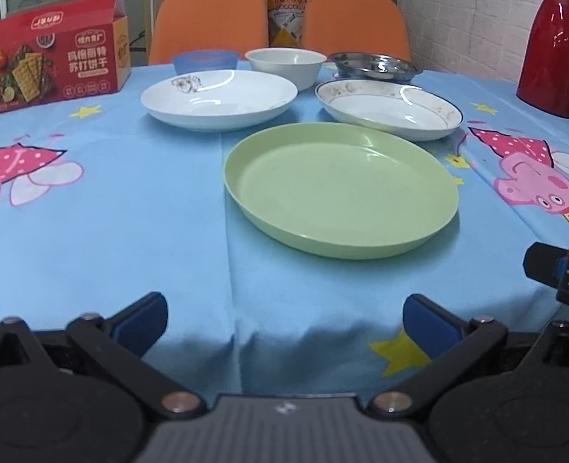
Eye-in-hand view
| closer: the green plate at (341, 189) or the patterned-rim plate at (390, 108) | the green plate |
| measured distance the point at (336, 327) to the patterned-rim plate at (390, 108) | 13.4 inches |
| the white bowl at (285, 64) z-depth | 17.0 inches |
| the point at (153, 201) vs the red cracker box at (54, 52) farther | the red cracker box at (54, 52) |
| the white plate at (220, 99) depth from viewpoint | 17.4 inches |
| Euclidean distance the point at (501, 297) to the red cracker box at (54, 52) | 23.8 inches |
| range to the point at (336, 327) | 7.2 inches |
